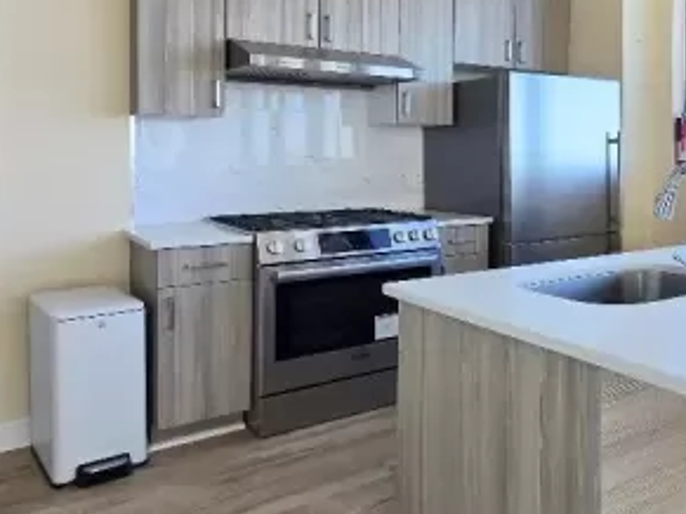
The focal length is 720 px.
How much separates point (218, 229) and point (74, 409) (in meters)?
0.86

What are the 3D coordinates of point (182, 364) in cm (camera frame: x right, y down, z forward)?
(-58, 40, 317)

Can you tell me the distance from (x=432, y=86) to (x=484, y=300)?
97.5 inches

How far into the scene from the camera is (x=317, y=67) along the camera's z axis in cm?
337

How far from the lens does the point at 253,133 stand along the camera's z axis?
3.77m

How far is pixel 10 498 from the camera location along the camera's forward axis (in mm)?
2930

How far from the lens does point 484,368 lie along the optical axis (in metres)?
1.59

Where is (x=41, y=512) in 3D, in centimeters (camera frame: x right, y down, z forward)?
(-92, 81, 280)

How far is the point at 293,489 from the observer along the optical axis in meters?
2.79

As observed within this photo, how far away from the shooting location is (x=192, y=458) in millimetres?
3149

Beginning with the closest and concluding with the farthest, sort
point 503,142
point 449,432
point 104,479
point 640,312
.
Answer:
point 640,312, point 449,432, point 104,479, point 503,142

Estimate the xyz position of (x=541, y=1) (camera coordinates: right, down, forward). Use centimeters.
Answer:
(118, -154, 407)

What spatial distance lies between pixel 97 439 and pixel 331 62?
1.77m

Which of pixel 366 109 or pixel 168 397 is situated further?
pixel 366 109

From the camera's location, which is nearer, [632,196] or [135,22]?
[135,22]

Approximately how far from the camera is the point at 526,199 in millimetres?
3654

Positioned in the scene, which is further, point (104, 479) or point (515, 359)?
point (104, 479)

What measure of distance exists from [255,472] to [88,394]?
2.15ft

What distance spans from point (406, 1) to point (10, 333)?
228cm

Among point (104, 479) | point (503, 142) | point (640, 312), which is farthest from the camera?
point (503, 142)

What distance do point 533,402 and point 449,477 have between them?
0.40 m

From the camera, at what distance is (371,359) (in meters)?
3.42

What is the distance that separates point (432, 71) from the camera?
3809 mm
